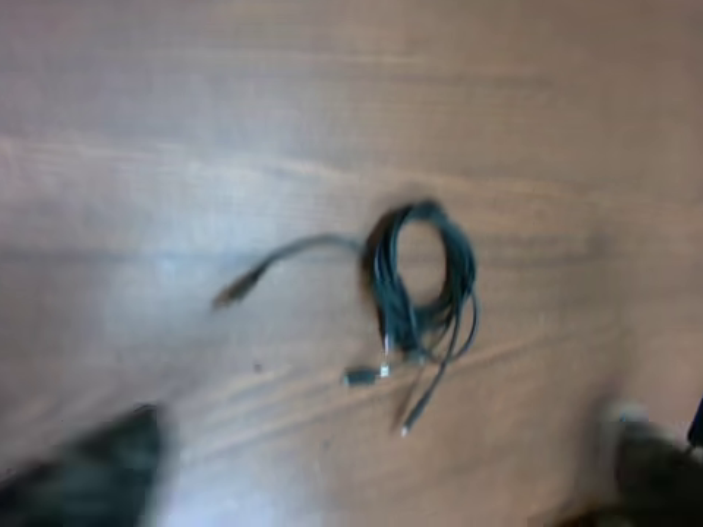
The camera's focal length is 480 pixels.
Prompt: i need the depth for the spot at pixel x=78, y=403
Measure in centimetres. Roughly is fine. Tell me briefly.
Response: Close to 32cm.

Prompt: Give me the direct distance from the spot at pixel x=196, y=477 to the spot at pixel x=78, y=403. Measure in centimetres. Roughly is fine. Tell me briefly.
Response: About 9cm, straight-line.

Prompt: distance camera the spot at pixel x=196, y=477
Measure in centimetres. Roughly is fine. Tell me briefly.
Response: Approximately 34cm.

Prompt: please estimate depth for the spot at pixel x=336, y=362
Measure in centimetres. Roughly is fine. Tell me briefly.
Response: Estimated at 39cm.

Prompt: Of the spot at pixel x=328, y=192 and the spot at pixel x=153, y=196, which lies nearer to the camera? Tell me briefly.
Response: The spot at pixel x=153, y=196 sits closer.

